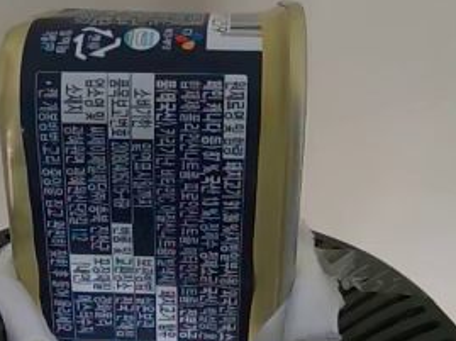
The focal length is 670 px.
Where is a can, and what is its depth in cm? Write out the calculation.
Location: (153, 128)
Opposite edges: (12, 237), (295, 237)
Apparent span = 295 - 12 = 283 px
Real span ≈ 4.4 cm
Depth = focal length · real span / apparent span = 670 · 4.4 / 283 = 10.4 cm
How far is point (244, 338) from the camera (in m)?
0.11
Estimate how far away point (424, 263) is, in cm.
20.8
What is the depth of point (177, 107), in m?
0.10
